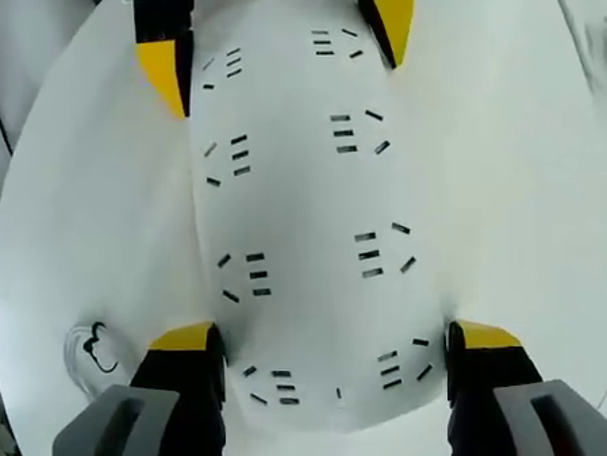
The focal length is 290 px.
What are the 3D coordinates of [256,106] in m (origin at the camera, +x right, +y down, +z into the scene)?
(-0.020, -0.047, 0.104)

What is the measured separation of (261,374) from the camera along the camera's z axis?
101 mm

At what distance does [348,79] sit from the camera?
103 mm

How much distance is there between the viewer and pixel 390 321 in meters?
0.096

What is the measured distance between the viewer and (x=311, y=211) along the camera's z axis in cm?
10.0

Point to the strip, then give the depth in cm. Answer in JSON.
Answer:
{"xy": [310, 233], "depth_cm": 10.0}

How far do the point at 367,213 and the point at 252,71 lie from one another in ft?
0.248

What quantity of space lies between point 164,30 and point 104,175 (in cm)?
9.7

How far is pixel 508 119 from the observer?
11.8cm

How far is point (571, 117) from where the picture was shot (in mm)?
112

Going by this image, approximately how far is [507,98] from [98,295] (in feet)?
0.890

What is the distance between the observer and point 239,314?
0.343 ft

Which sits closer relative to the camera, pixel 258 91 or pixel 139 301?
pixel 258 91

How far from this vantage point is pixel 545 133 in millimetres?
115

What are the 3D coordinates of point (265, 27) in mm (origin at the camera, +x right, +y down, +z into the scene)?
(-20, -90, 106)

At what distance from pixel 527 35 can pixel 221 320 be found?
253 millimetres

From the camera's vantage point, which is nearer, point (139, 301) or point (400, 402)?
point (400, 402)
